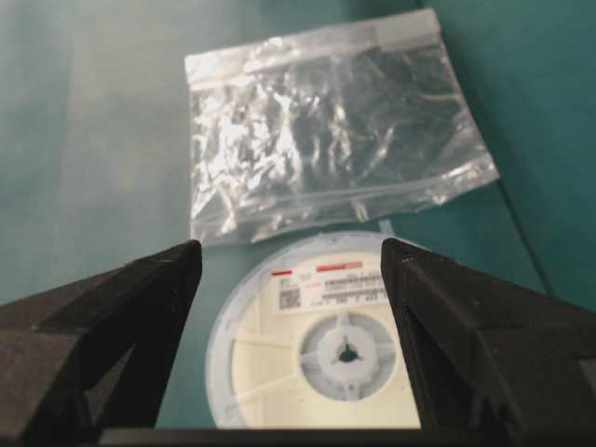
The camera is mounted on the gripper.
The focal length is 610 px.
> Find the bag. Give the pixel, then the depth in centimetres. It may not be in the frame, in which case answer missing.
<327, 126>, 47 centimetres
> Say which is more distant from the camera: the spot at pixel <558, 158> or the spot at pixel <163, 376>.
The spot at pixel <558, 158>, it's more distant.
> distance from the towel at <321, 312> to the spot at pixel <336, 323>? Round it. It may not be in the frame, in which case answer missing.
missing
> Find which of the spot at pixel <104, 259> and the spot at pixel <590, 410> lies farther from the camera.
The spot at pixel <104, 259>, I'd say.
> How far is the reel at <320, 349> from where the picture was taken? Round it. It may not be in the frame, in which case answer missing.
Somewhere near 37 centimetres.
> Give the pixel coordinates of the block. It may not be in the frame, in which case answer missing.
missing
